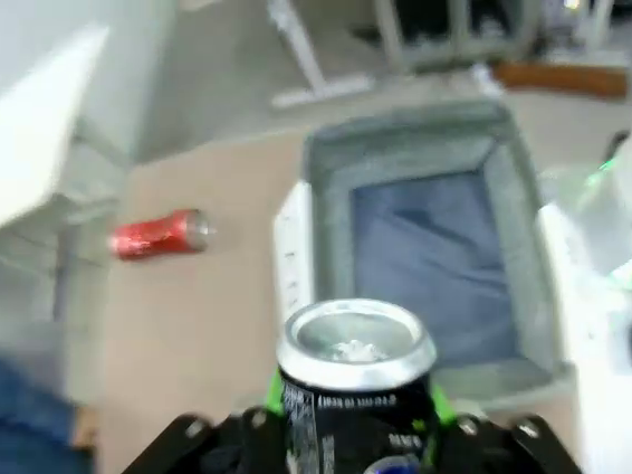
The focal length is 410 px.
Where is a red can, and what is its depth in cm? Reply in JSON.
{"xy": [160, 237], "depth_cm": 49.0}
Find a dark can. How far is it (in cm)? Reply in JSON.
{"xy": [355, 386], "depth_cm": 11.5}
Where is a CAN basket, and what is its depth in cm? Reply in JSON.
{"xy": [410, 143], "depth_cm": 42.3}
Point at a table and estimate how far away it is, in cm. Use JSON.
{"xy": [204, 324], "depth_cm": 47.8}
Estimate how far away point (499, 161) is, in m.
0.409
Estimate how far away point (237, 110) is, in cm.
177.6
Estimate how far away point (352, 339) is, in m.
0.142
